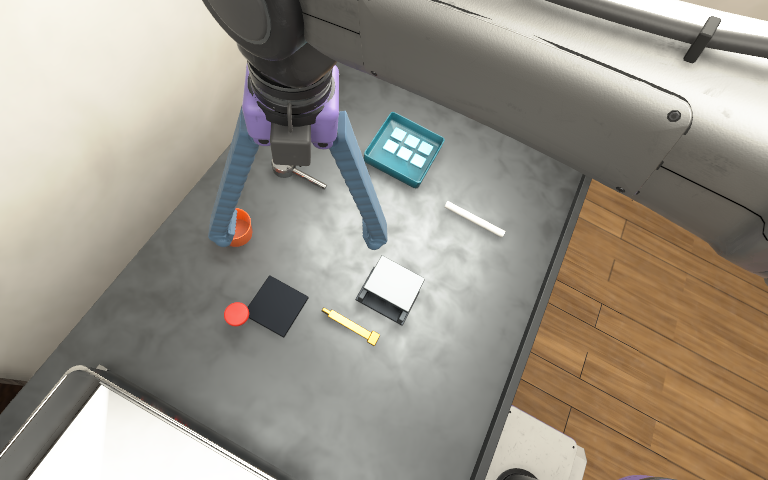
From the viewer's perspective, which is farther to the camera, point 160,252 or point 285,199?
point 285,199

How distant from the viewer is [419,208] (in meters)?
1.070

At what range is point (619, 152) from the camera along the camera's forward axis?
175 mm

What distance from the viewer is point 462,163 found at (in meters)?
1.140

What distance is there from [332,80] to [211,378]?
71.2 cm

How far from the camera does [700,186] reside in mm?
164

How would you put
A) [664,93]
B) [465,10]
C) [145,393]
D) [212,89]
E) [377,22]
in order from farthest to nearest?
[212,89]
[145,393]
[377,22]
[465,10]
[664,93]

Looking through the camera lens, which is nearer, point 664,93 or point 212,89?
point 664,93

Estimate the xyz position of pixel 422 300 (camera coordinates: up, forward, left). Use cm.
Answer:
(-13.8, 98.0, -8.8)

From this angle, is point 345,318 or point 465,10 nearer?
point 465,10

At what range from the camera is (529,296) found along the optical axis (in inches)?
40.22

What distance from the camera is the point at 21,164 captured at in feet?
3.571

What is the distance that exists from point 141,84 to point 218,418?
1.049 metres

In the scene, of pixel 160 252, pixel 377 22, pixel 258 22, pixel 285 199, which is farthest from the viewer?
pixel 285 199

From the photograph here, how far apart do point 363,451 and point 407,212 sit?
1.766ft

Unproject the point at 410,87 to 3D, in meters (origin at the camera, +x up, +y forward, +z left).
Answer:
(0.080, 0.226, -0.014)

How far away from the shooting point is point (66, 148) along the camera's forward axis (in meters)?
1.188

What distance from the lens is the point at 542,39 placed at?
0.169 metres

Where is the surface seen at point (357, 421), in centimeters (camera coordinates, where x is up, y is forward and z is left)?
(-36.4, 86.4, 5.3)

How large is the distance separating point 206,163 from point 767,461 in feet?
9.153

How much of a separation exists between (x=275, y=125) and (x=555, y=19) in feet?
0.769

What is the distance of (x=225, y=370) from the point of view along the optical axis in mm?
865

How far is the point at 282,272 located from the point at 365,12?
806 mm
